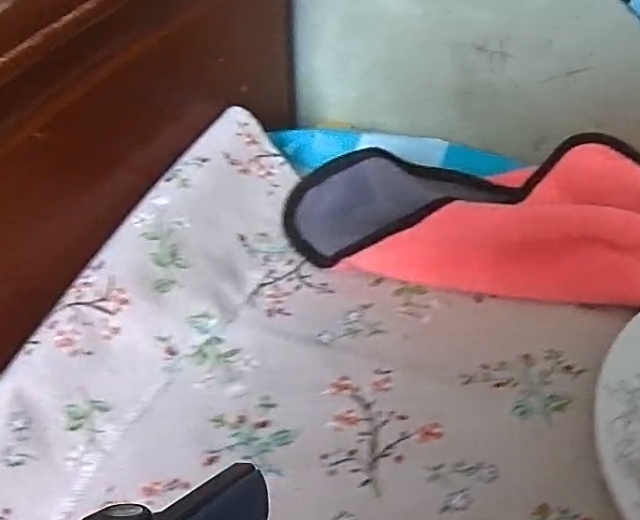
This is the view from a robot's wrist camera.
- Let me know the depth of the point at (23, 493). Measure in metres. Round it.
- 0.27 m
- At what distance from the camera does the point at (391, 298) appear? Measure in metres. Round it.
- 0.35 m
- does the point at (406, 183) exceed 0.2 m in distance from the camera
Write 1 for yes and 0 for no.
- 1
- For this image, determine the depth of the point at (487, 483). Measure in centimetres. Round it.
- 27 cm
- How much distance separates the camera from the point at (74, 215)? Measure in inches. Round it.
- 13 in
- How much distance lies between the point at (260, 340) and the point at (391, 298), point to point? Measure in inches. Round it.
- 3 in
